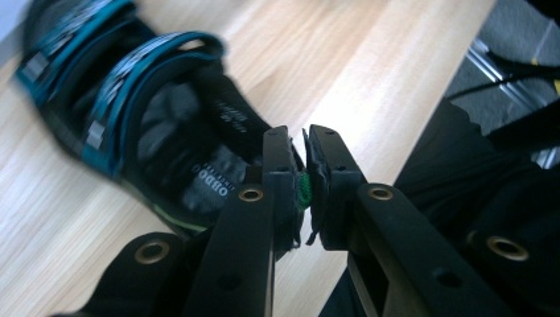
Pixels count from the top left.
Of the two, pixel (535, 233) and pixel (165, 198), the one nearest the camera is pixel (165, 198).
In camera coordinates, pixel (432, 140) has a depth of 0.311 m.
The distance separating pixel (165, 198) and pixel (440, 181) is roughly 0.281 m.
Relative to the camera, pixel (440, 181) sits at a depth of 0.304 m.
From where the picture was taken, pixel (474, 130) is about 0.333 m away.
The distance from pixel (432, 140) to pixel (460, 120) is 0.050 m.
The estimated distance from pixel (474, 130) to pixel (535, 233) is 0.129 m.
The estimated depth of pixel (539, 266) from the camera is 0.055 m.
